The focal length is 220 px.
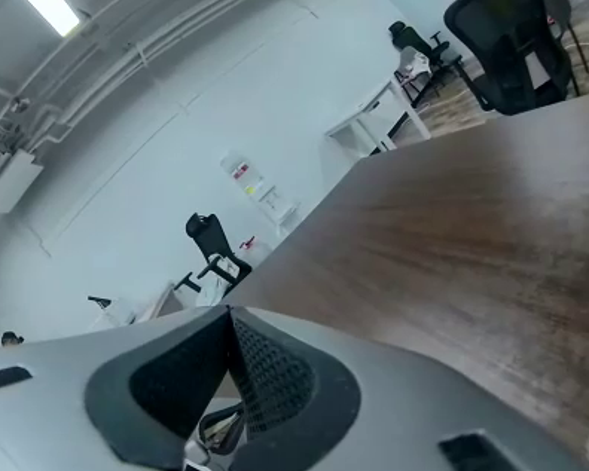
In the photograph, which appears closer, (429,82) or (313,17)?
(313,17)

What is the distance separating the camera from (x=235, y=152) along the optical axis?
2197mm

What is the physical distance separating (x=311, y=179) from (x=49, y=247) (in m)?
3.390

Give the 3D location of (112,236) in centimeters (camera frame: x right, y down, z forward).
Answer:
(-202.5, 8.0, 202.8)

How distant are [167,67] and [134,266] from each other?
2432 mm

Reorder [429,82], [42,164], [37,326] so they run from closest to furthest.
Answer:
[42,164] → [37,326] → [429,82]

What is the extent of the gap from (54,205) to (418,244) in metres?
3.323

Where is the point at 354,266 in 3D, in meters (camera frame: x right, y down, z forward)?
(0.114, 0.059, 0.442)

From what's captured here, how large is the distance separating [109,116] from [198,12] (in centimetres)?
158.5

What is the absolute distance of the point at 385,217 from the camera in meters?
0.482

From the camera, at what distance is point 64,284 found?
6.213 ft

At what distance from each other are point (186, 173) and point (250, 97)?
1167 mm

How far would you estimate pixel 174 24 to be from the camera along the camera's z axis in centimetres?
144.2

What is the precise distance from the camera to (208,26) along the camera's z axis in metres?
1.971

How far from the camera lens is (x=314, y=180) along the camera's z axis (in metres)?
2.650

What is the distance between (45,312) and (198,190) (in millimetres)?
2761

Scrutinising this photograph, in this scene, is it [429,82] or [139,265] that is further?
[429,82]

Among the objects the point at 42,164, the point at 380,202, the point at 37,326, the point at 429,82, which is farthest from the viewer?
the point at 429,82

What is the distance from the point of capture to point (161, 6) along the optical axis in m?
1.582

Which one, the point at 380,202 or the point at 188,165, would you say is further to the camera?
the point at 188,165

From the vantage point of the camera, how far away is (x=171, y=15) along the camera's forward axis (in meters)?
1.668

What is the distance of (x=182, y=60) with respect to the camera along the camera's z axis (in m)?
1.954

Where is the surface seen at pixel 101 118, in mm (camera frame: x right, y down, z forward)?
(-2171, -1338, 1761)
